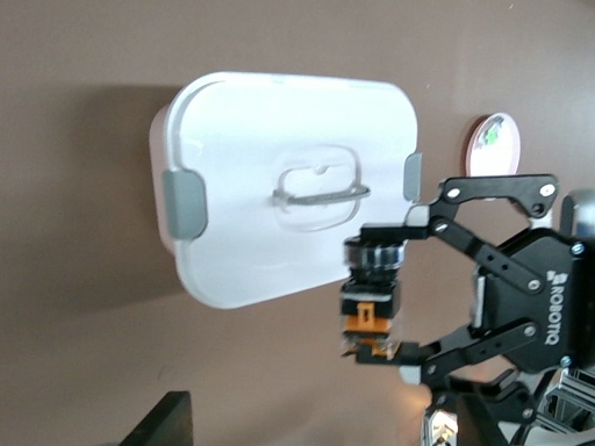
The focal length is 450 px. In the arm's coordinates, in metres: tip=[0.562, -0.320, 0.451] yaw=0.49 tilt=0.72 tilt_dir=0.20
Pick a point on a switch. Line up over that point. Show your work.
Switch: at (371, 314)
Where the gripper would land: (81, 222)
Offset right in the picture ≈ 0.063 m
Offset up in the picture ≈ 0.008 m (measured in the arm's xy plane; from this camera angle, the point appears below the landing spot)
Picture right, in the arm's axes = (cos(yaw), sin(yaw)) = (cos(0.49), sin(0.49)) = (0.882, 0.471)
Picture up, in the arm's axes = (-sin(yaw), cos(yaw)) = (-0.471, 0.882)
Move = offset right × picture right + offset up × picture up = 0.063 × (0.882, 0.471) + 0.008 × (-0.471, 0.882) = (0.052, 0.037) m
Target = tip + move = (0.562, -0.320) + (0.052, 0.037) = (0.614, -0.283) m
Distance to move = √(0.052² + 0.037²) = 0.064 m
Lined up before the move (within 0.02 m)? 0.064 ≥ 0.02, so no
